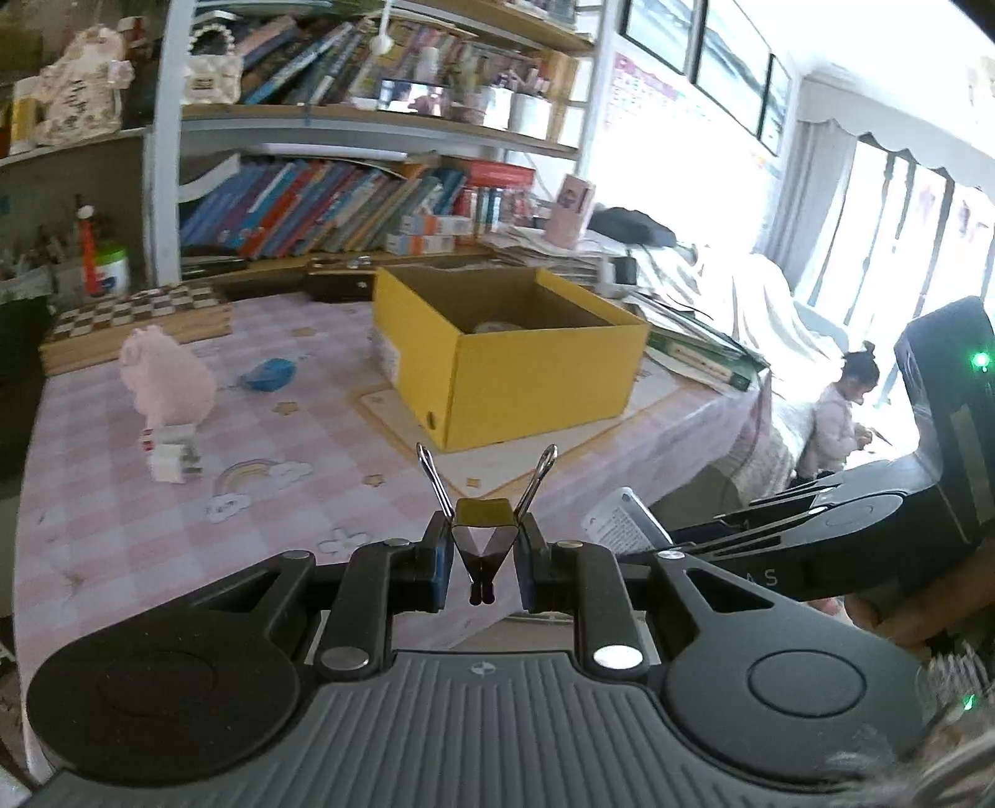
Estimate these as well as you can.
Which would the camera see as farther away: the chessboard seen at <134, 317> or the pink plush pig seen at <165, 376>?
The chessboard
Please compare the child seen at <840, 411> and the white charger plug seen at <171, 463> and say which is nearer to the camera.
The white charger plug
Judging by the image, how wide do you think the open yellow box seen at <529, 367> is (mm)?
Around 263 mm
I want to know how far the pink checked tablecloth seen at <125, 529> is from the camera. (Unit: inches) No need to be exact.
Around 11 in
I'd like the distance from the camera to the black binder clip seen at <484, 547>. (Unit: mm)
Around 127 mm
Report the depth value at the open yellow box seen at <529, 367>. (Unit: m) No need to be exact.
Around 0.42 m
